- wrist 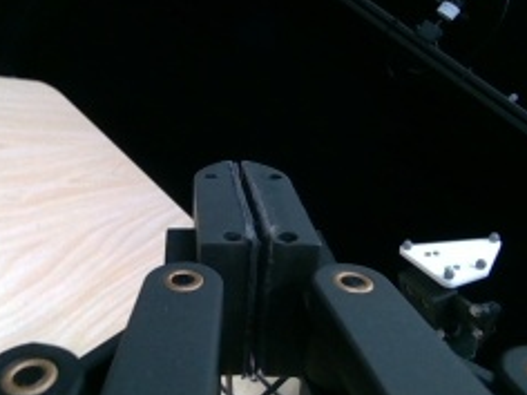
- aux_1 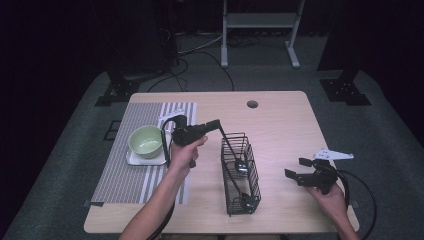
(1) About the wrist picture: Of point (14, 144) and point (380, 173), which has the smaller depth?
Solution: Point (14, 144).
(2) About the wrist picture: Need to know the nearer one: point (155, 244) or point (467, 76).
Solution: Point (155, 244).
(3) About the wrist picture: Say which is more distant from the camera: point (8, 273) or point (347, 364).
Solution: Point (8, 273).
